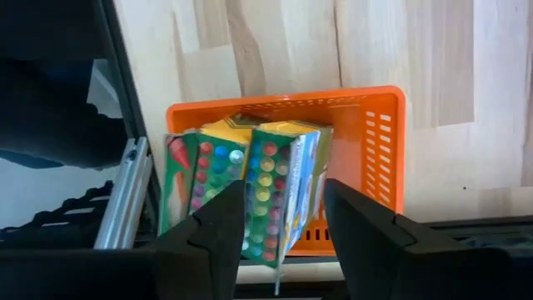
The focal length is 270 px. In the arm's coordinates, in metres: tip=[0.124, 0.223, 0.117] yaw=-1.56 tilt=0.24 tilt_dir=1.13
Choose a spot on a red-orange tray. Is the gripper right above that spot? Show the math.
Red-orange tray: pixel (366, 95)
Spot straight below the gripper: (301, 165)
Error right in the picture ≈ 0.034 m
Error up in the picture ≈ 0.037 m
Picture right, in the arm's axes = (cos(yaw), sin(yaw)) = (cos(-1.56), sin(-1.56)) = (0.011, -1.000)
Picture up, in the arm's axes = (-sin(yaw), cos(yaw)) = (1.000, 0.011)
Move = error right * picture right + error up * picture up = 0.034 * (0.011, -1.000) + 0.037 * (1.000, 0.011) = (0.037, -0.034) m
New position = tip + move = (0.124, 0.223) + (0.037, -0.034) = (0.161, 0.189) m
Distance to move = sqrt(0.037^2 + (-0.034)^2) = 0.050 m
Lined up (within 0.02 m)? 0.050 >= 0.02, so no
